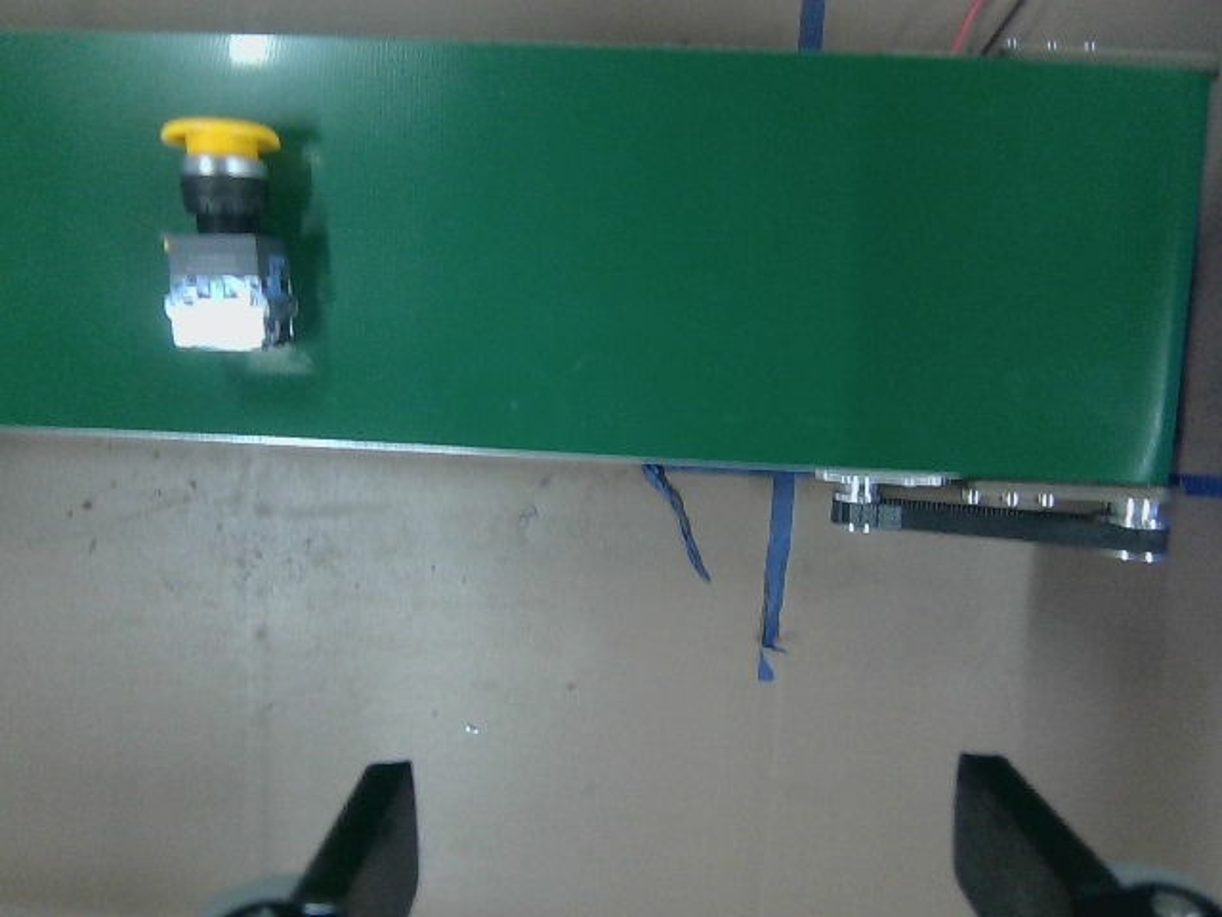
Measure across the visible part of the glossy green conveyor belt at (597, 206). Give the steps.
Real size: about 14.9 cm
Edge pixels: (586, 453), (604, 51)
Apparent size = sqrt((604 - 586)^2 + (453 - 51)^2) = 402 px
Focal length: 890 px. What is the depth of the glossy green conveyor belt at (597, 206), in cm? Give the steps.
Distance = focal length * real size / apparent size = 890 * 14.9 / 402 = 33.0 cm
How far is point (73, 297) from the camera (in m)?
0.344
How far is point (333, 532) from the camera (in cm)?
42.2
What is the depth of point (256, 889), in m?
0.443
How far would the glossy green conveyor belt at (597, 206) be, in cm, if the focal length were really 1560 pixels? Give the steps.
Distance = focal length * real size / apparent size = 1560 * 14.9 / 402 = 57.8 cm
